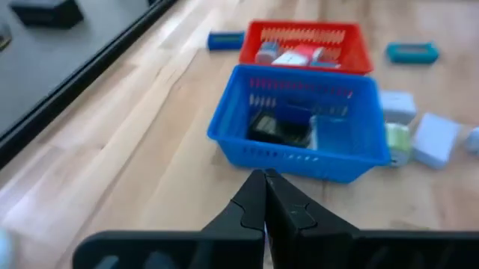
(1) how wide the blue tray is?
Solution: 152 mm.
